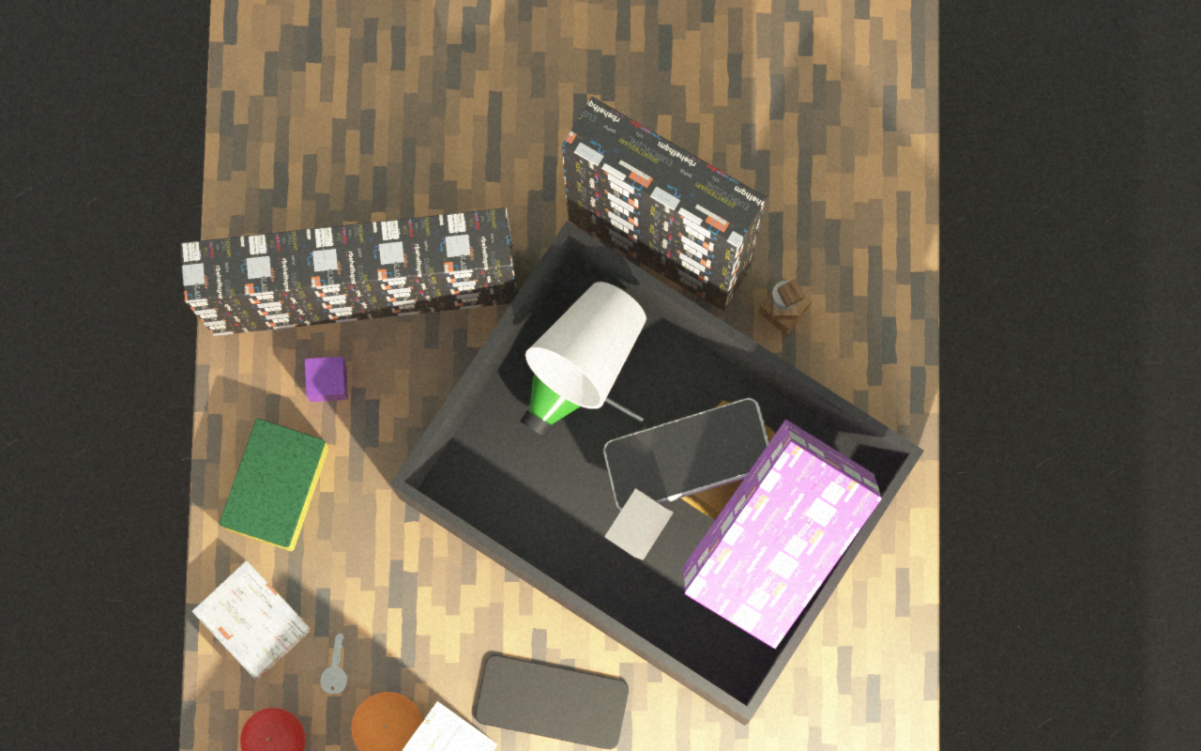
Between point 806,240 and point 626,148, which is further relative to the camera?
point 806,240

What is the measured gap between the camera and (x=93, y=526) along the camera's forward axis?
3640mm

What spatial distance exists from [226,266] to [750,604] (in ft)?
1.88

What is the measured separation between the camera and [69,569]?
3.63 metres

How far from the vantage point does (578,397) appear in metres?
2.67

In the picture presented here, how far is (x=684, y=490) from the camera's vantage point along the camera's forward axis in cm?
265.8

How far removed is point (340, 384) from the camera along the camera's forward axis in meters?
2.74

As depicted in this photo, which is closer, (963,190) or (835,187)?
(835,187)

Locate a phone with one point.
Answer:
(688, 453)

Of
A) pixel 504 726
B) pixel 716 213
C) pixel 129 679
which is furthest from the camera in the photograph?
pixel 129 679

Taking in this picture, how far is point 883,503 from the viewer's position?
8.643 feet

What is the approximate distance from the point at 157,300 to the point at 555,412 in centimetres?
112.0

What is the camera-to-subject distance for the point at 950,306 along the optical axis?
3.68m

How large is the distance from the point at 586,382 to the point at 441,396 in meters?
0.17

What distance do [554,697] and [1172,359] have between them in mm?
1272

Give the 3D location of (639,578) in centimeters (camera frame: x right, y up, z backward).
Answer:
(3.8, -19.7, -274.2)

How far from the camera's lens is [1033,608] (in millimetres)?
3615

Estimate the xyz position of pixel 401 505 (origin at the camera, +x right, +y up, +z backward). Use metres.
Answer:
(-0.194, -0.127, -2.758)
